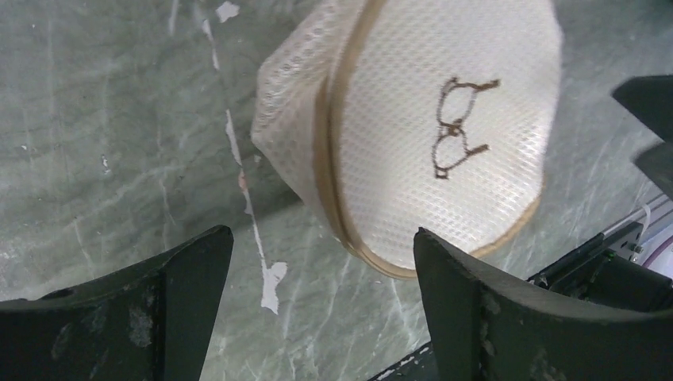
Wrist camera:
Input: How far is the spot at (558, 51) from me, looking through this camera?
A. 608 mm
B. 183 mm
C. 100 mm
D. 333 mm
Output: B. 183 mm
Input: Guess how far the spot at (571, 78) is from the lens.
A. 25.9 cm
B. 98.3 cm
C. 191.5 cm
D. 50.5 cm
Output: A. 25.9 cm
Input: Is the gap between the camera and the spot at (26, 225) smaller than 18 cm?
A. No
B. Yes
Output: B. Yes
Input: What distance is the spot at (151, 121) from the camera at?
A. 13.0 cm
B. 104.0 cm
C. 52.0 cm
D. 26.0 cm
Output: A. 13.0 cm
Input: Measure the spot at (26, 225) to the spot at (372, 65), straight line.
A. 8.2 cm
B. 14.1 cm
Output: B. 14.1 cm
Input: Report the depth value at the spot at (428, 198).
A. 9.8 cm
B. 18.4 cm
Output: B. 18.4 cm
